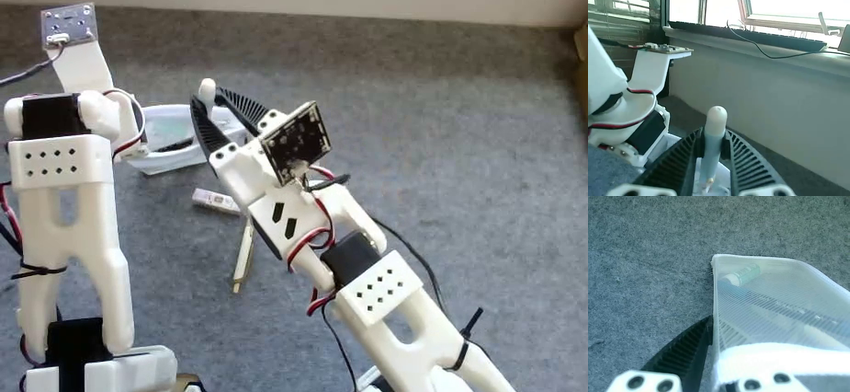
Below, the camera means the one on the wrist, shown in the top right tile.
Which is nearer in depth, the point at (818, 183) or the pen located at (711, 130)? The pen located at (711, 130) is nearer.
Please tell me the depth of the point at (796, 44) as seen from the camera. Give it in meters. Around 0.370 m.
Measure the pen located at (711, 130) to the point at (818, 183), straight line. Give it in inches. My estimate is 15.3 in.
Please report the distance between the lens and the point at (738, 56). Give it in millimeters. Roughly 490 mm.
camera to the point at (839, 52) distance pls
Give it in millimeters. The camera is 338 mm from the point at (839, 52).
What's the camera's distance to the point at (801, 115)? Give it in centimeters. I'd estimate 41.6 cm.
